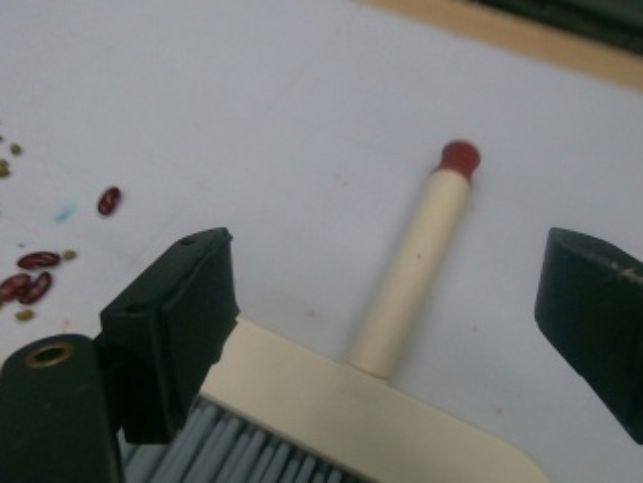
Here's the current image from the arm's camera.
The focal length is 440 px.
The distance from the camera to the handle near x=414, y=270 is 20.1 cm.
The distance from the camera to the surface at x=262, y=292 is 20.1 cm.
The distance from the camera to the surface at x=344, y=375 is 17.2 cm.
